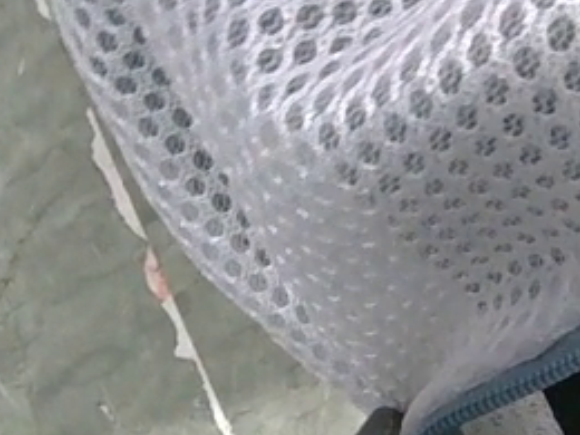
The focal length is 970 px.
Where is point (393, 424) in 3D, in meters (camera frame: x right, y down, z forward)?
(0.014, 0.028, 0.130)

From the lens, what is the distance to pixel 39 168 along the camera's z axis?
0.18 metres

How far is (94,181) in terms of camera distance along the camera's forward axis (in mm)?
184

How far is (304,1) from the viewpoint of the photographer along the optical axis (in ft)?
0.37

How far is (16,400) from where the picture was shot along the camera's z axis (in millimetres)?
187

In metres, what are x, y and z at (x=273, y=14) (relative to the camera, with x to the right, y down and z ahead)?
(-0.001, -0.023, 0.115)

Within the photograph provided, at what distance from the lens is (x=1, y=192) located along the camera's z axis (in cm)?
18.2

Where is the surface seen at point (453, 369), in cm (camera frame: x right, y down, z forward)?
(2.1, 1.9, 12.1)

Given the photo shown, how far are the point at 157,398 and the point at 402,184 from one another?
9.9 cm

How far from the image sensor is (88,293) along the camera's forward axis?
0.19m

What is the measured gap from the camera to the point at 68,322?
0.19 m

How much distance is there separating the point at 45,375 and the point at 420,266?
0.314 feet

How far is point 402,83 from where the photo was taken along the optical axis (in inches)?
4.06

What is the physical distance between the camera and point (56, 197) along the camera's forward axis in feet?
0.60

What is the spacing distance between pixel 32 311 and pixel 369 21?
10.2 cm

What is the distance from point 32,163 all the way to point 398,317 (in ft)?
0.28
